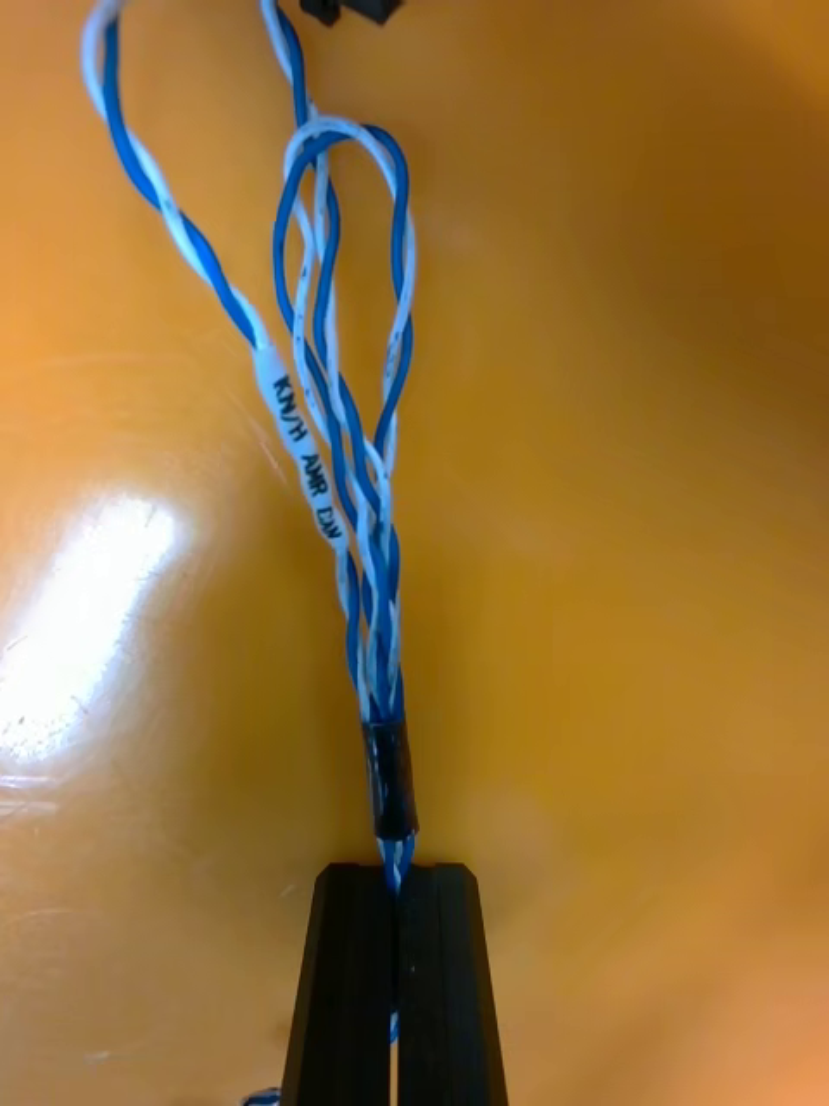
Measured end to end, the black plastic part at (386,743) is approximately 16 millimeters.
